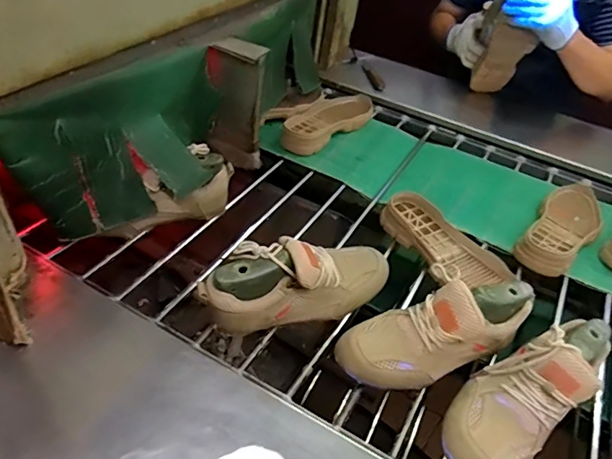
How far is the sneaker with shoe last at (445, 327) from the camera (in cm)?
60.8
